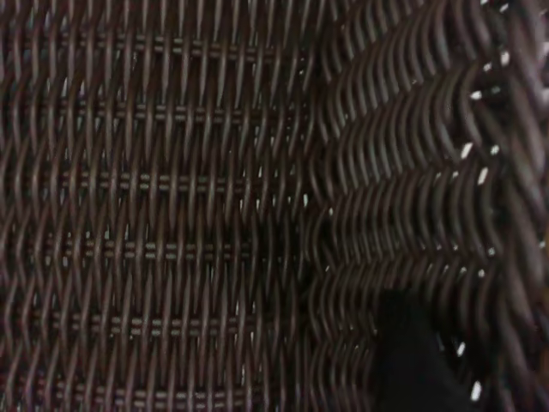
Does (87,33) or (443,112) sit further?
(87,33)

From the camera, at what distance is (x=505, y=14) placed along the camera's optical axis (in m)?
0.094

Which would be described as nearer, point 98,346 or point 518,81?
point 518,81

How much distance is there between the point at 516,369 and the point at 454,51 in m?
0.063

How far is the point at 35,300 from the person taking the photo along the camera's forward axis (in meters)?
0.172

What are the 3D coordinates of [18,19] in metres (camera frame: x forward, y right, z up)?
(0.177, -0.088, 0.065)

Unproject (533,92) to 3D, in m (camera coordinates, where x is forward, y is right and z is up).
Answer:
(0.085, 0.040, 0.019)

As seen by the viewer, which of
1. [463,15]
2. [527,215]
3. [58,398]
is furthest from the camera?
[58,398]

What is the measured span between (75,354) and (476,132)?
14.0 centimetres

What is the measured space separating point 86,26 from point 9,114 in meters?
0.039

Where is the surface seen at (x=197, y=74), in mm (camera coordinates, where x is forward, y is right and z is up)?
(181, -28, 47)

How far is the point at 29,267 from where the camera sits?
171mm

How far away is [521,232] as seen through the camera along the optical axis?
8.2 centimetres

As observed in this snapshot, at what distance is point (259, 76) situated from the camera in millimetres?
182

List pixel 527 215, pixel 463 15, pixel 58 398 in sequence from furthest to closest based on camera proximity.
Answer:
pixel 58 398 → pixel 463 15 → pixel 527 215

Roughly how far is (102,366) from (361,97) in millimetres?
116

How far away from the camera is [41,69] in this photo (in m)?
0.177

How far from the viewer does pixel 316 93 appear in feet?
0.591

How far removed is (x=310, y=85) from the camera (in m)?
0.181

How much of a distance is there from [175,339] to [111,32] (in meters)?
0.106

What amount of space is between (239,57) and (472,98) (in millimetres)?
104

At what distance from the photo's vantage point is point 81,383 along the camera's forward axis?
0.170 m

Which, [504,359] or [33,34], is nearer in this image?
[504,359]
